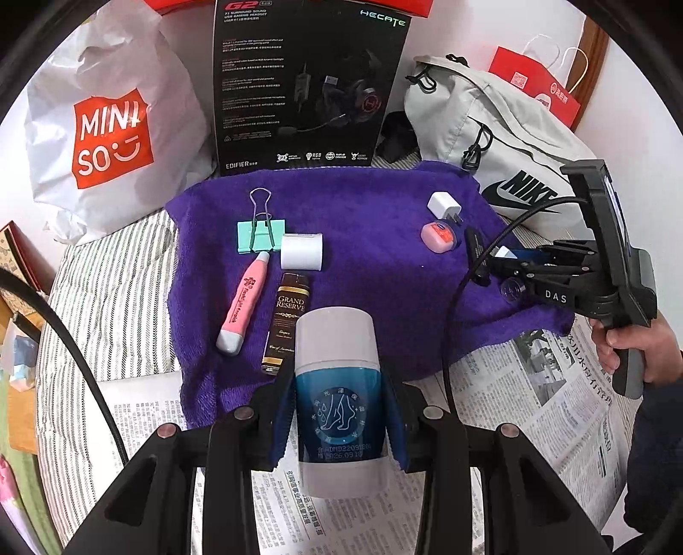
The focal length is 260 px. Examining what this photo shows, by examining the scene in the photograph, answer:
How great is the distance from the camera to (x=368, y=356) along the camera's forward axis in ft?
0.324

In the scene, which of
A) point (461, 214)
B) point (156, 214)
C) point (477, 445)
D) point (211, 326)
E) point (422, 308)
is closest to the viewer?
point (477, 445)

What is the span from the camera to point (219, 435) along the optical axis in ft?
0.209

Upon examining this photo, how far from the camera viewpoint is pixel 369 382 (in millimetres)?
93

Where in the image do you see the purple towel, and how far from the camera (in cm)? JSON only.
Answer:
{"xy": [376, 205], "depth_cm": 27.8}

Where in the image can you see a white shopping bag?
(102, 127)

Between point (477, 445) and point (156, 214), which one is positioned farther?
point (156, 214)

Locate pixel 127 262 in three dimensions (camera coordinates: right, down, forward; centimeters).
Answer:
(-20.8, -3.4, 19.7)

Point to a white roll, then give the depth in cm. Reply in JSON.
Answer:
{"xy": [301, 252], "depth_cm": 19.3}

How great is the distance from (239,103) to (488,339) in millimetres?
325

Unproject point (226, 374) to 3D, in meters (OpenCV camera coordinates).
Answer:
(-0.066, 0.047, 0.143)

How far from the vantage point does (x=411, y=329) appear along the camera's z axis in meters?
0.198

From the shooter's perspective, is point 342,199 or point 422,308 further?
point 342,199

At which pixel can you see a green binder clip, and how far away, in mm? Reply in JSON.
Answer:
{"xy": [255, 235], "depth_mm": 211}

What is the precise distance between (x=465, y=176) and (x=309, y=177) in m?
0.206

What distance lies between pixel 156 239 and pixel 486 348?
33.4 centimetres

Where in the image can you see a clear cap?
(512, 290)

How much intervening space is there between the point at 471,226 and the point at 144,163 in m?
0.361

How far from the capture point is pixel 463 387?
18.0 centimetres

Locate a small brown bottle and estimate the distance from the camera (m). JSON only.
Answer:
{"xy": [286, 324], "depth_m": 0.174}

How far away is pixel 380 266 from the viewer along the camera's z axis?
22.9cm

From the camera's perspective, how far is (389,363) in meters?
0.106

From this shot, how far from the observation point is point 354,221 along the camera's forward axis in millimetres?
258
